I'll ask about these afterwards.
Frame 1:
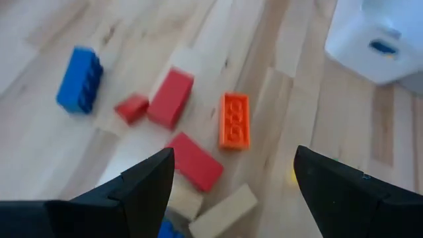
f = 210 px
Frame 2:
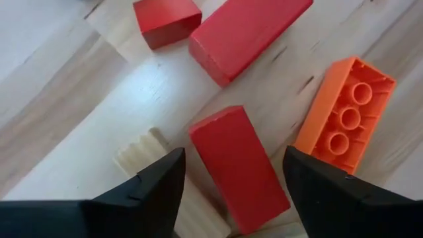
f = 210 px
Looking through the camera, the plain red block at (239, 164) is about 0.105 m away.
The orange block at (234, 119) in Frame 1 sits 0.257 m from the camera.
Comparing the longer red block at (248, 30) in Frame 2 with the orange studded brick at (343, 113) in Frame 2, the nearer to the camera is the longer red block.
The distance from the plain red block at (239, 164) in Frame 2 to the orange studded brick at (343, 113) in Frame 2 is 0.072 m.
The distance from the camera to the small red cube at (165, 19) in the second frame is 0.108 m.
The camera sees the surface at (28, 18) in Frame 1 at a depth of 0.257 m.
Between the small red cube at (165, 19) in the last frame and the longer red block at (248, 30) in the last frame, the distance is 0.042 m.
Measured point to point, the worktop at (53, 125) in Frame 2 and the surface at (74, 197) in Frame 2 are 0.043 m apart.
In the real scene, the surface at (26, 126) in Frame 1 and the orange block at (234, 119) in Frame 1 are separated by 0.222 m, point to point.
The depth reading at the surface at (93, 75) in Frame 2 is 0.121 m.
